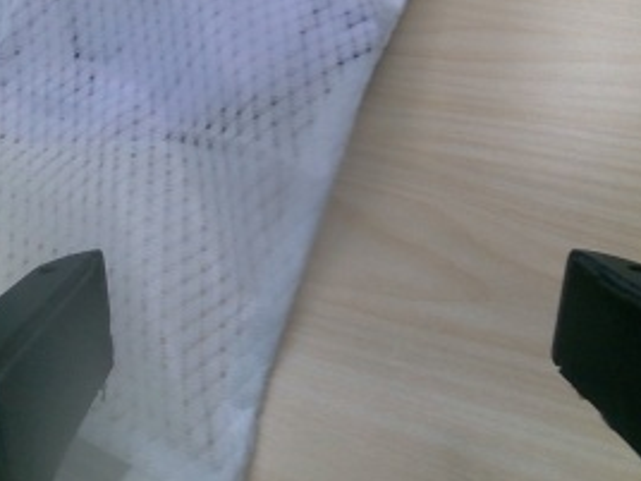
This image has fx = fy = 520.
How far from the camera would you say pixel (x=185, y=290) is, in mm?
~161mm
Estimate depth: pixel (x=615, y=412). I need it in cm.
~8.3cm
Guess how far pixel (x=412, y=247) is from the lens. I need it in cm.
~17.5cm
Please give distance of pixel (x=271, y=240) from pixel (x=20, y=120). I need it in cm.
~11.6cm
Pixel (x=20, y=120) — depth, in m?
~0.197m
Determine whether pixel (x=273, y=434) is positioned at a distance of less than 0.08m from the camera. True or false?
false
